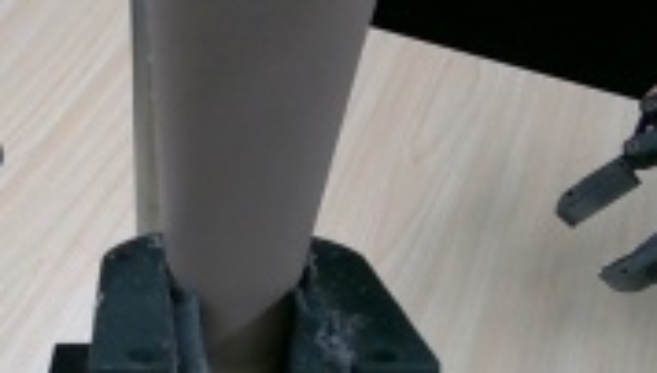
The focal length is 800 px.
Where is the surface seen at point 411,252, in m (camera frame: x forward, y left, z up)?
(0.492, -0.046, -0.040)

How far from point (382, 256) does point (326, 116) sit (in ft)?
1.35

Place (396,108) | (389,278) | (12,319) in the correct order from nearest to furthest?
(12,319), (389,278), (396,108)

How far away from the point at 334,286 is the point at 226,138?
27 millimetres

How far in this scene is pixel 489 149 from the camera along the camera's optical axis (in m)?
0.57

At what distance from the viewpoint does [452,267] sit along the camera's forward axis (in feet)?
1.60

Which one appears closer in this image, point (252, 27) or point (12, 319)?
point (252, 27)

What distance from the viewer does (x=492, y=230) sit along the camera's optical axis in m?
0.52

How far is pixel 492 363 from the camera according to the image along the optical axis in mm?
448

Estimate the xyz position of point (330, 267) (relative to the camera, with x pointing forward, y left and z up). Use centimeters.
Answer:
(9.9, 0.0, -1.0)

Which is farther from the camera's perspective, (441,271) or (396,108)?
(396,108)

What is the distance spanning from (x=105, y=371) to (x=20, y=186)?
43.5 centimetres

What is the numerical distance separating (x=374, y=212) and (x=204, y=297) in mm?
420

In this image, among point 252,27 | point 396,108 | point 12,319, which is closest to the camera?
point 252,27

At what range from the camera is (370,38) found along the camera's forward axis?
2.075 feet

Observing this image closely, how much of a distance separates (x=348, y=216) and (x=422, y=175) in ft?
0.21

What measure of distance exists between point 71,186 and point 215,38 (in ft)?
1.44

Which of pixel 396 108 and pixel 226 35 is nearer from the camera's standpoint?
pixel 226 35

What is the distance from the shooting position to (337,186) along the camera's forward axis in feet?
1.70

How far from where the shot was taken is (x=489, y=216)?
52.4cm

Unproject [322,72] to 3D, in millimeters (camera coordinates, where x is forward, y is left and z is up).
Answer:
(72, 1, 10)

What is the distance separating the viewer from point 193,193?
81 mm

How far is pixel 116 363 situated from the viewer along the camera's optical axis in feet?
0.24
